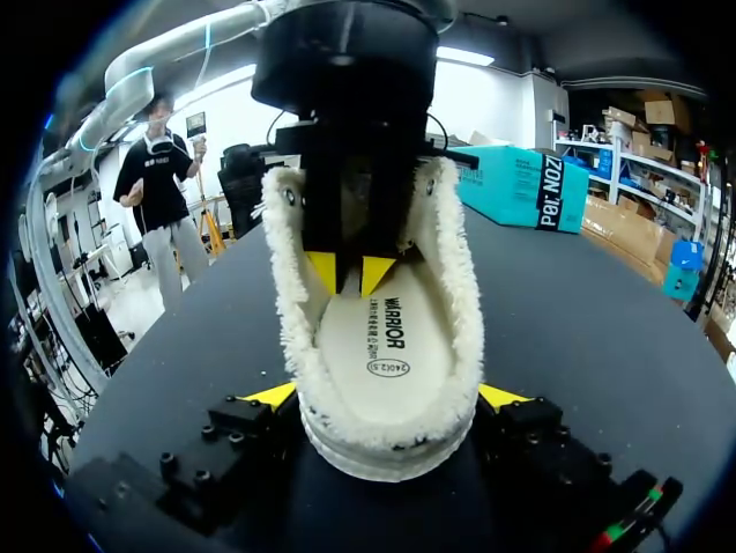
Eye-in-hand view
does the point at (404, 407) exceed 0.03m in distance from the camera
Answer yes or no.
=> Yes.
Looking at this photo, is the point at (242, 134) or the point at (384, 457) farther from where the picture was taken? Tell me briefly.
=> The point at (242, 134) is the farther one.
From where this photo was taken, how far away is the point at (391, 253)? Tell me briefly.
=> Maybe 0.149m.
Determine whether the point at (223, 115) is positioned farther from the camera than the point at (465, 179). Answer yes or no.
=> Yes.
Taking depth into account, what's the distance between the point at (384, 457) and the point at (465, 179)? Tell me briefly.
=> 0.585m
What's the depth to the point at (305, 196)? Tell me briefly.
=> Estimated at 0.135m.
